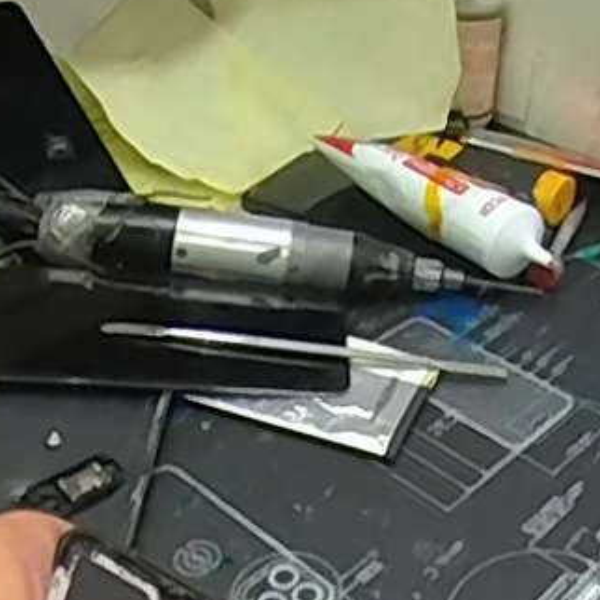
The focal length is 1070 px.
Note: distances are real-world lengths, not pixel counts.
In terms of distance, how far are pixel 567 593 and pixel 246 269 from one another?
0.208m

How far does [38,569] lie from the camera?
10.89 inches

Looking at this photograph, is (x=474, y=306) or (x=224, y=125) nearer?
(x=474, y=306)

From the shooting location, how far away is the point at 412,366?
46.0 centimetres

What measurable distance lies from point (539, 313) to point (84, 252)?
0.702ft

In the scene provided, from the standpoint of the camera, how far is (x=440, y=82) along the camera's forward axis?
23.62 inches

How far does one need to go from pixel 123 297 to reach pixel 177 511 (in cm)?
13.8

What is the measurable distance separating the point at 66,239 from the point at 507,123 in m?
0.324

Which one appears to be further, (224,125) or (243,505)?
(224,125)

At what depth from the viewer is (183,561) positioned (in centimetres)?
37.7

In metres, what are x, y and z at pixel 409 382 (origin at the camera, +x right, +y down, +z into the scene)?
(0.047, 0.035, 0.455)

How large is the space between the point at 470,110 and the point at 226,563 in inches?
14.56

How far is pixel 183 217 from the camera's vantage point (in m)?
0.495

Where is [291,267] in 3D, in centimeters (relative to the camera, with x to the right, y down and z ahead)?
(-0.3, -1.5, 49.9)

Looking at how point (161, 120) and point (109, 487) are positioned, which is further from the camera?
point (161, 120)

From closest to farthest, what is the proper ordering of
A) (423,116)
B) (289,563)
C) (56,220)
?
(289,563), (56,220), (423,116)

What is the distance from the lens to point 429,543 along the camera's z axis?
384 millimetres

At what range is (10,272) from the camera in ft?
1.622

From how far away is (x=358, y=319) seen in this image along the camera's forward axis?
1.665ft

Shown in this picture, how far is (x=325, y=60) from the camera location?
625 mm

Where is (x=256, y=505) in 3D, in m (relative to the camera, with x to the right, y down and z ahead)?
(-0.015, 0.074, 0.400)

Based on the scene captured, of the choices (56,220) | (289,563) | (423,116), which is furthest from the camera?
(423,116)

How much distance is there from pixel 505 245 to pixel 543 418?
9.4 centimetres
